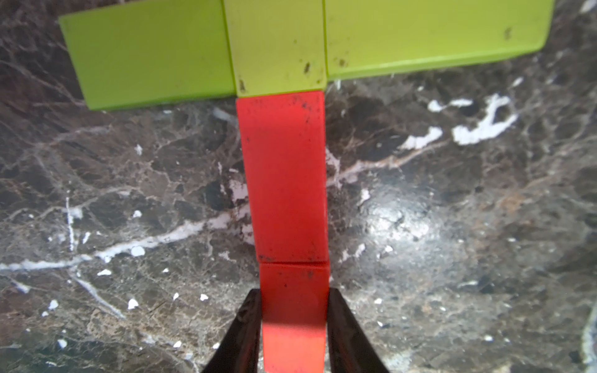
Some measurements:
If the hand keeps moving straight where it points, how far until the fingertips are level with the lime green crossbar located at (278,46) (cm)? 1.2
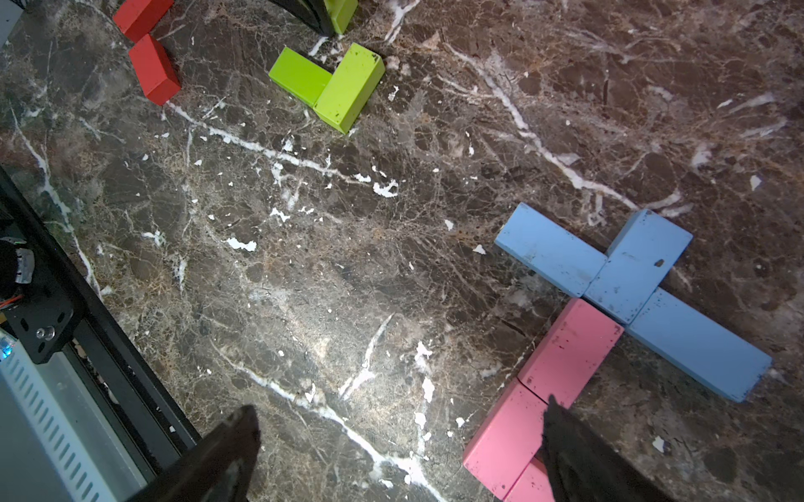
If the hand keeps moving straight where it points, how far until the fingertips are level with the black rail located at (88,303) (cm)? 17.0
